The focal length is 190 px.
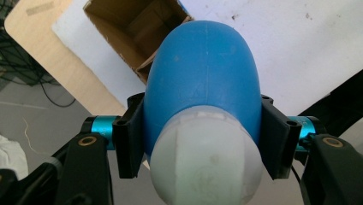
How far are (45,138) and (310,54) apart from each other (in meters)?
1.466

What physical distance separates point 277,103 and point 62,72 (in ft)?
1.629

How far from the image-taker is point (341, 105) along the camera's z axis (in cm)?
55.1

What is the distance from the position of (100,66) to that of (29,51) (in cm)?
16.3

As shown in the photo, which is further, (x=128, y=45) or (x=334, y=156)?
(x=128, y=45)

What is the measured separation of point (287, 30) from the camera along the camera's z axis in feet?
1.222

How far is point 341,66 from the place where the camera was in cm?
38.6

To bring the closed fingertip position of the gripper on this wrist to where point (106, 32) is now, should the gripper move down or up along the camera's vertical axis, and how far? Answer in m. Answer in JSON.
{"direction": "up", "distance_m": 0.103}

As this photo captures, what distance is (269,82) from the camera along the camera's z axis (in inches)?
15.77

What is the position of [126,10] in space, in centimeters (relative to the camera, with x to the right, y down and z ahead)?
(-9.4, -16.0, 32.0)

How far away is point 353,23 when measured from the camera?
0.364 metres

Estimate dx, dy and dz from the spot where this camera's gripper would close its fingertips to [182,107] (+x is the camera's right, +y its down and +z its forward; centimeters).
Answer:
(-0.9, -0.5, -3.4)

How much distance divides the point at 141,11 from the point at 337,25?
38.9 cm

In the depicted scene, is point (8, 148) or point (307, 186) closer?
point (307, 186)

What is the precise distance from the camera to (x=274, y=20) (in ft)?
1.209

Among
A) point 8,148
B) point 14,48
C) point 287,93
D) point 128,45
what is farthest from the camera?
point 8,148

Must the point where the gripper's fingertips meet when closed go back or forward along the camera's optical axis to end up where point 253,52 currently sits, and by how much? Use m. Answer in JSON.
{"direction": "forward", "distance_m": 0.273}

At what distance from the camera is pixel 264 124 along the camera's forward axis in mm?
92

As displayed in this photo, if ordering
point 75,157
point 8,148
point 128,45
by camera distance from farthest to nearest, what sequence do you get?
point 8,148, point 128,45, point 75,157

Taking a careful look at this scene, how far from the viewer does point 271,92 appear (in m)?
0.406

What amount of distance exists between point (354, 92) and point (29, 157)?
174.7 cm

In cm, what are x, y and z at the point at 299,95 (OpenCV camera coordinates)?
(25.8, -1.6, 40.5)

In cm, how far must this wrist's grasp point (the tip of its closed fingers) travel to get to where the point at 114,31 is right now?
24.2

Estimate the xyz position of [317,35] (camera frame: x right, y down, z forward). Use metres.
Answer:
(0.274, -0.136, 0.372)

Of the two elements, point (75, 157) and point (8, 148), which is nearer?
point (75, 157)

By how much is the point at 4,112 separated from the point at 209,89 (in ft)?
5.211

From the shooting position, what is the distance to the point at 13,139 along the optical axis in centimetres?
123.2
